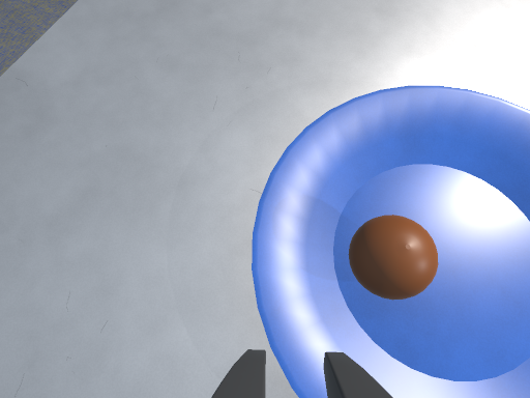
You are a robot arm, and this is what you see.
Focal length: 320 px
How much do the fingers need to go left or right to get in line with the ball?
Something like 0.045 m to the right.
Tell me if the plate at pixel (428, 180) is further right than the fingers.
yes
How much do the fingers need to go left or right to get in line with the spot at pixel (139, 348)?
It comes to 0.073 m to the left.
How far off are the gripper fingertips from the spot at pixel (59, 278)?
My estimate: 0.146 m.
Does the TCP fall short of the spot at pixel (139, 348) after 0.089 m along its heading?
no
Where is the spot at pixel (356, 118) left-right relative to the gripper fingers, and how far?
Maybe 0.044 m to the right.
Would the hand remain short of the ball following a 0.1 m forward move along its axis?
no
